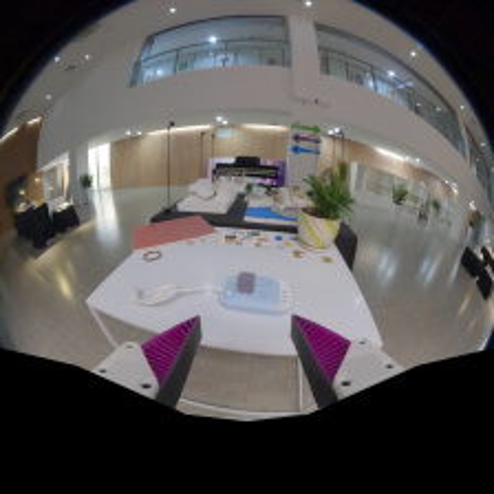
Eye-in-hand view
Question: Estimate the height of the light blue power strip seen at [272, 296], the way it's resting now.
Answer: It stands 3.3 centimeters high.

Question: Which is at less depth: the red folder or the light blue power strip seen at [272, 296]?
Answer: Should be the light blue power strip.

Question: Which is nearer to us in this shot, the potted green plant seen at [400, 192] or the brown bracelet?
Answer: Pretty sure it's the brown bracelet.

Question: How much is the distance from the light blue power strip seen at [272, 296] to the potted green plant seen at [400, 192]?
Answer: Roughly 540.9 centimeters in a straight line.

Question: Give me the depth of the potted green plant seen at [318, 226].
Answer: 68.0 centimeters.

